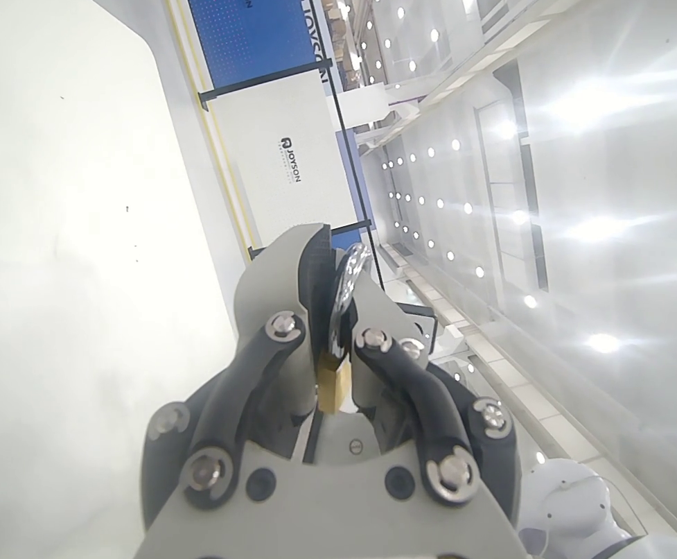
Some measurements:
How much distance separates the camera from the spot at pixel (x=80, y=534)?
25 centimetres
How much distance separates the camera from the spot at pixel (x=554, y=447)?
507 centimetres
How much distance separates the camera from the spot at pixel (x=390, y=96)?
615 centimetres
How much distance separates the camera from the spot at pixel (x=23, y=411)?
22 centimetres
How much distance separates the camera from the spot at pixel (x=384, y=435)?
9 centimetres
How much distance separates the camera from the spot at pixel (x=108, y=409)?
31 centimetres
